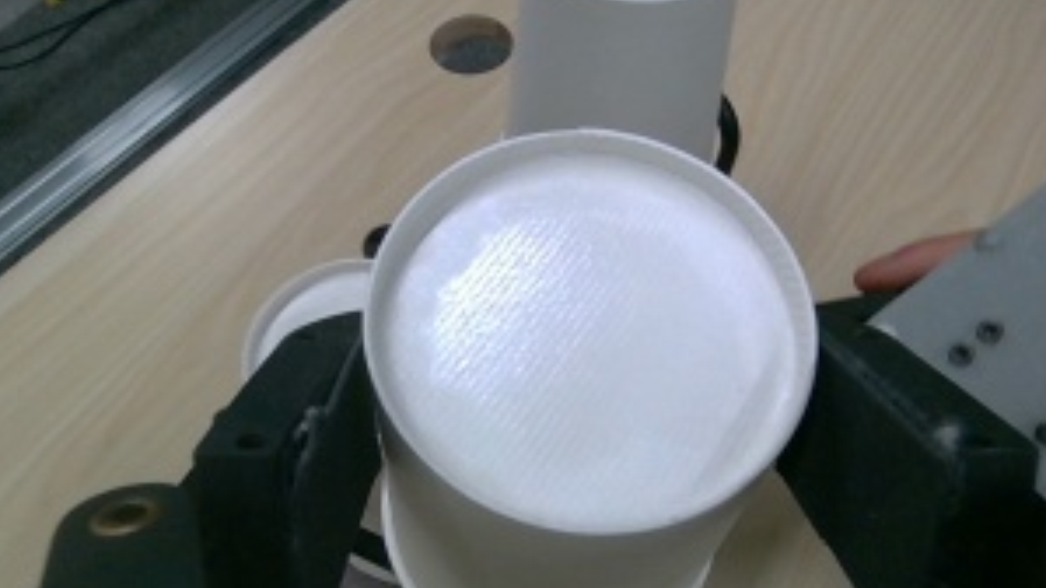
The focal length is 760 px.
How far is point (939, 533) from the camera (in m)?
0.069
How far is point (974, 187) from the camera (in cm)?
39.4
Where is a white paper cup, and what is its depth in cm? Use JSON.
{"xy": [592, 320], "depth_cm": 8.5}
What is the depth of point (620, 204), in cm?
9.1
